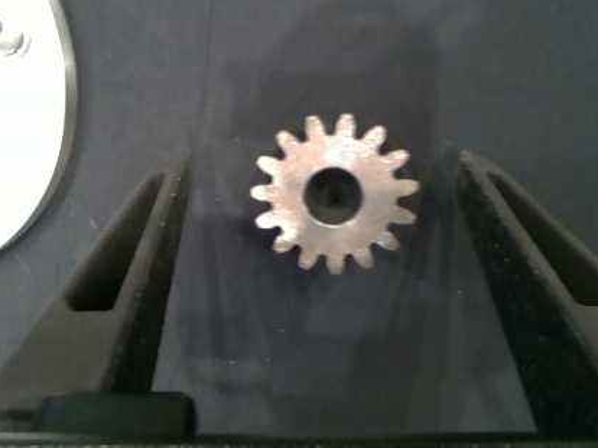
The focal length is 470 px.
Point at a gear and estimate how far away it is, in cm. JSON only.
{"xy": [341, 153], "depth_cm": 11.9}
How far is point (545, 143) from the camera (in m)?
0.132
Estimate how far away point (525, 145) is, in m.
0.133
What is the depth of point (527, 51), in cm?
12.7
